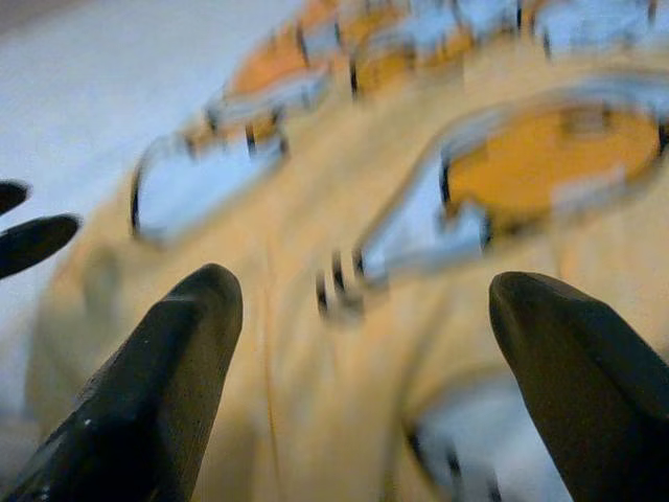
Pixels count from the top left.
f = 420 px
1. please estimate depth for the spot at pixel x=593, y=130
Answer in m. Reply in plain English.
Around 0.265 metres.
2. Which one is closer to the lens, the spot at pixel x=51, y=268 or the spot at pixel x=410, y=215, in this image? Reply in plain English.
The spot at pixel x=410, y=215 is closest.
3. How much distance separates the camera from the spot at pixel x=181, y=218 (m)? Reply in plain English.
Maybe 0.306 metres.
